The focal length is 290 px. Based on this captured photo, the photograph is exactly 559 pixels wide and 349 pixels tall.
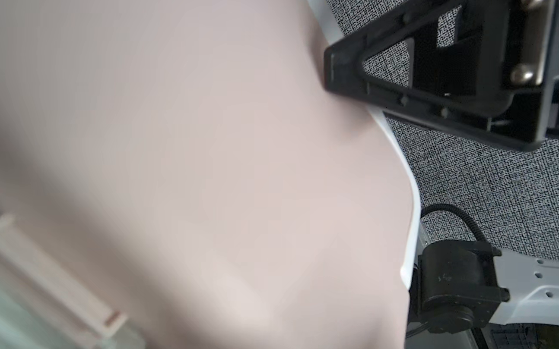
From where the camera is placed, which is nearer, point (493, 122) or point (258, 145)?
point (258, 145)

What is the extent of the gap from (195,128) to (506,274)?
319 millimetres

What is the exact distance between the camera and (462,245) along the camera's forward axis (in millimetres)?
287

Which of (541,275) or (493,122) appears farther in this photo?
(541,275)

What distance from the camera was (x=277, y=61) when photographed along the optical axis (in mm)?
104

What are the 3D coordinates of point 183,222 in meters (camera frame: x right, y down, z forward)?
(-0.023, 0.011, 0.069)

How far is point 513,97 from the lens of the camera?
0.352 feet

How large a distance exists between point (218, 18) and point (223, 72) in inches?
0.58

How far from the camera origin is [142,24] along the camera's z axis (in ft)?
0.251

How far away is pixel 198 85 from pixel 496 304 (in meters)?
0.313

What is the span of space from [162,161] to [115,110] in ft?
0.046

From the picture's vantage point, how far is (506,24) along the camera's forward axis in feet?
0.315

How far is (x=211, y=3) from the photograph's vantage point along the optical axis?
0.291ft

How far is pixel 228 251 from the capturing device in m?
0.074

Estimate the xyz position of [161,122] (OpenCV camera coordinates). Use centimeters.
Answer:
(-2.8, -1.1, 7.3)

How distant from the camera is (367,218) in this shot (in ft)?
0.392

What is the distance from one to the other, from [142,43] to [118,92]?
0.046 ft

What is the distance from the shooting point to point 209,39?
87 mm

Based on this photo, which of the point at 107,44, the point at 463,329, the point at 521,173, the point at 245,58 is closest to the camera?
the point at 107,44

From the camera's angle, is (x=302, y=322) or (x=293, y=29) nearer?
(x=302, y=322)

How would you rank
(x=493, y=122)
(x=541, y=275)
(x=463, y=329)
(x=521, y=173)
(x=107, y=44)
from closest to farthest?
(x=107, y=44) → (x=493, y=122) → (x=541, y=275) → (x=463, y=329) → (x=521, y=173)

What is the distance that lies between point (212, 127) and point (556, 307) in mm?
338

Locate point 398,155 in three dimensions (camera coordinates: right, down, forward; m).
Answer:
(0.065, -0.009, 0.155)
